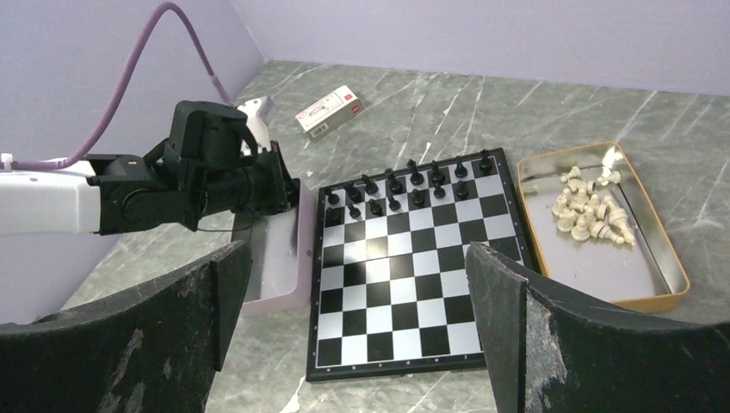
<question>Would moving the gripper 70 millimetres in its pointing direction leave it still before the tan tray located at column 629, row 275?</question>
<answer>Yes.</answer>
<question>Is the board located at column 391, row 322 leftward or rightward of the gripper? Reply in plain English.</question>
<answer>The lateral correction needed for the board is to the right.</answer>
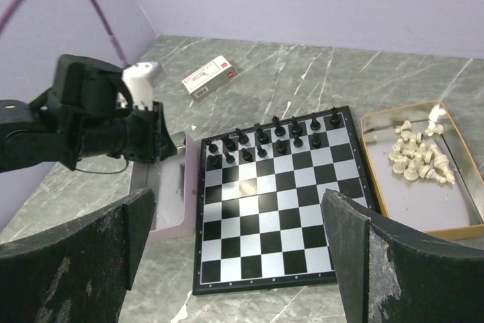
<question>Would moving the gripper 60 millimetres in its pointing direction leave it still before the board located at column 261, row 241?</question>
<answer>Yes.</answer>
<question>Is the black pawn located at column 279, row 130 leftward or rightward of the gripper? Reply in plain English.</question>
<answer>The lateral correction needed for the black pawn located at column 279, row 130 is to the right.</answer>
